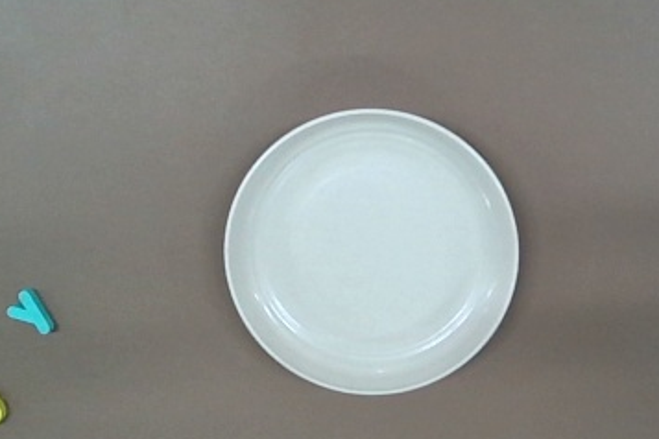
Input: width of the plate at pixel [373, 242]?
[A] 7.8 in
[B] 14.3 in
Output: [A] 7.8 in
